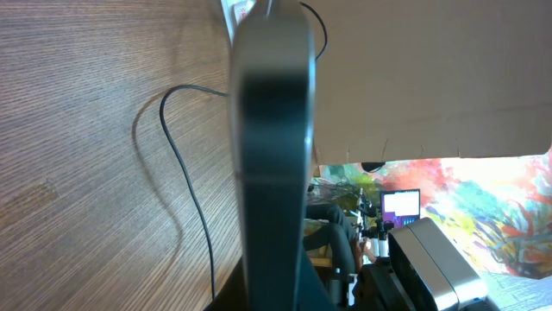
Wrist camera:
**Question:** Assess if the point at (15, 214) is at a larger distance from the camera than the point at (423, 200). Write 1 for yes and 0 for no.
**Answer:** 0

**Question:** Could you check which is nearer to the camera, the point at (336, 219) or the point at (26, 259)?
**Answer:** The point at (26, 259).

**Question:** How far is the point at (352, 197) from me, looking through this camera in cm?
**Answer:** Around 225.1cm.

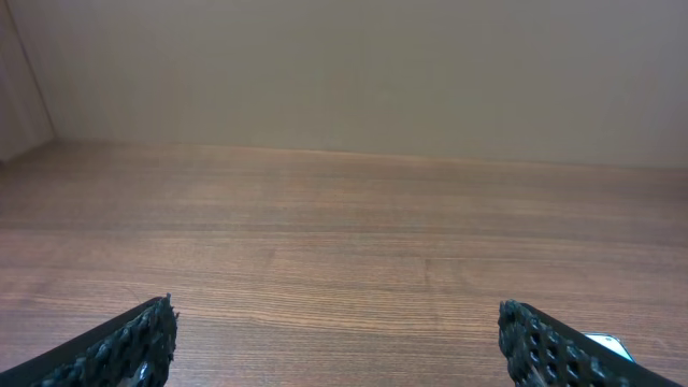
**Question:** Assess if the point at (85, 185) is at a larger distance from the camera than the point at (246, 253). Write 1 for yes and 0 for no.
**Answer:** 1

**Question:** Could you check which is nearer to the camera, the point at (273, 240) or the point at (145, 54)?
**Answer:** The point at (273, 240).

**Question:** How far is the point at (72, 238) from me, looking through this camera in cm?
**Answer:** Around 38.9cm.

